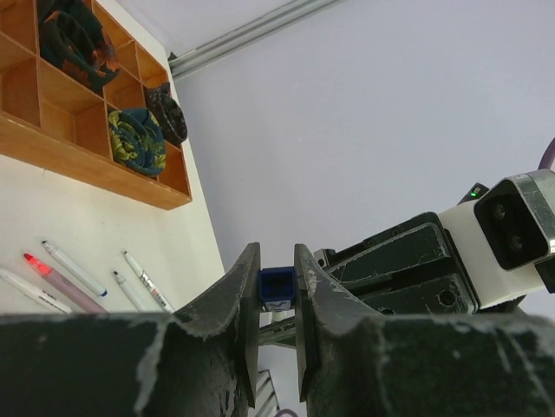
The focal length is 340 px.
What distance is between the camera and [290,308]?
0.138 metres

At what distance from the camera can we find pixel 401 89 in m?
0.692

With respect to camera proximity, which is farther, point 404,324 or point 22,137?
point 22,137

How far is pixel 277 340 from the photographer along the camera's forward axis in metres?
0.180

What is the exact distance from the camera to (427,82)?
68.1 cm

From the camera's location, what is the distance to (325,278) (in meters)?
0.102

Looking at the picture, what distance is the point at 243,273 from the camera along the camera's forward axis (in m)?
0.107

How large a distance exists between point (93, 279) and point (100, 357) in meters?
0.367

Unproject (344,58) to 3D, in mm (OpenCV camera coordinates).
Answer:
(134, -323, 730)

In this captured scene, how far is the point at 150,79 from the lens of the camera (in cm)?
59.6

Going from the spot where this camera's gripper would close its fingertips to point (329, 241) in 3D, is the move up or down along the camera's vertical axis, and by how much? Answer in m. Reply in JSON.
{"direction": "down", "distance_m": 0.051}

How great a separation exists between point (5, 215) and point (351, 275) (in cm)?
29.8

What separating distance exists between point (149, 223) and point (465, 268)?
1.373 ft

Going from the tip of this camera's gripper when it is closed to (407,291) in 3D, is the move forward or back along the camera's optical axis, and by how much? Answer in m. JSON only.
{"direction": "forward", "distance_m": 0.033}

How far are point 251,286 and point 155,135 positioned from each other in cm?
41.9

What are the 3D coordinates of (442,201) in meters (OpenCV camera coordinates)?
(0.309, -0.013, 0.650)

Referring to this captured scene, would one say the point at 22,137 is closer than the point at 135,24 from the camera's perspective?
Yes

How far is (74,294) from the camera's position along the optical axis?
0.319 meters

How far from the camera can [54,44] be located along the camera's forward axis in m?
0.334

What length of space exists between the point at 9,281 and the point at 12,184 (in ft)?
0.303

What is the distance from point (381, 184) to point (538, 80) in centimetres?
34.6

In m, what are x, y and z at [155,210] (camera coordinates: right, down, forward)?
(-0.193, 0.004, 0.514)

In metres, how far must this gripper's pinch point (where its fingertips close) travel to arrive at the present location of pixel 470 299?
0.108

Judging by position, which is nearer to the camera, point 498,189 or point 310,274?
point 310,274

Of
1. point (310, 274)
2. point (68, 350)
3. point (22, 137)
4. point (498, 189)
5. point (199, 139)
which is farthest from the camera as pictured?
point (199, 139)

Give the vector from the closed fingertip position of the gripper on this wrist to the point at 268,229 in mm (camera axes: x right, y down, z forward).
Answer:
(-29, 28, 582)

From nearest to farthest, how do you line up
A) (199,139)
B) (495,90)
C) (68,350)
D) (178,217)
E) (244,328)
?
(68,350) → (244,328) → (178,217) → (495,90) → (199,139)
